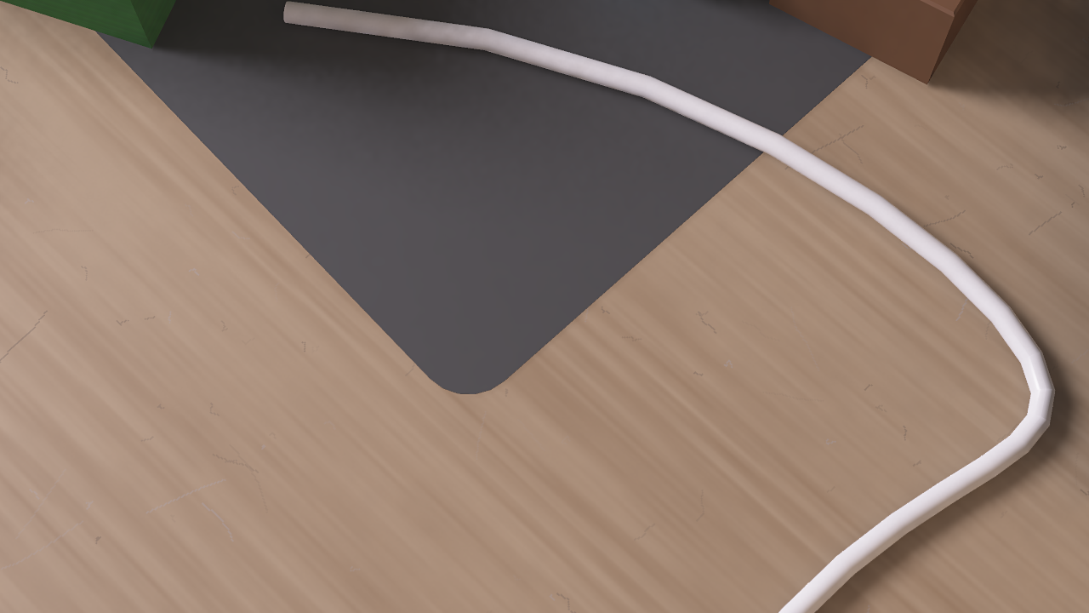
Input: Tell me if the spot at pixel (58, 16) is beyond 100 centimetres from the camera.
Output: No
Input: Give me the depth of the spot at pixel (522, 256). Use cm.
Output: About 45.1 centimetres
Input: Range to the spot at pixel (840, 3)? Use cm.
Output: About 45.8 centimetres
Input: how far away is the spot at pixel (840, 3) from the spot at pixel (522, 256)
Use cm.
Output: About 10.8 centimetres
